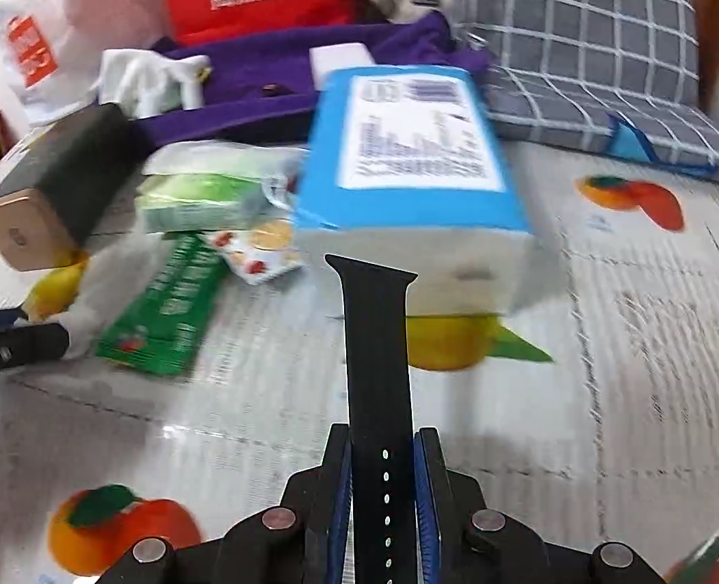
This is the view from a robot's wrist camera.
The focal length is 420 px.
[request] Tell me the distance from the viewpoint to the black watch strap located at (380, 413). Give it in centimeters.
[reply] 11.5 cm
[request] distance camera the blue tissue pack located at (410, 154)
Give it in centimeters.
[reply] 17.2 cm
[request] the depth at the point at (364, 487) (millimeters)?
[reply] 104 mm
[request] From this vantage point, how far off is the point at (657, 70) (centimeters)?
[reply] 31.0 cm
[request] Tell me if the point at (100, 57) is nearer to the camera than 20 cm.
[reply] No
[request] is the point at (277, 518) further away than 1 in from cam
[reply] Yes
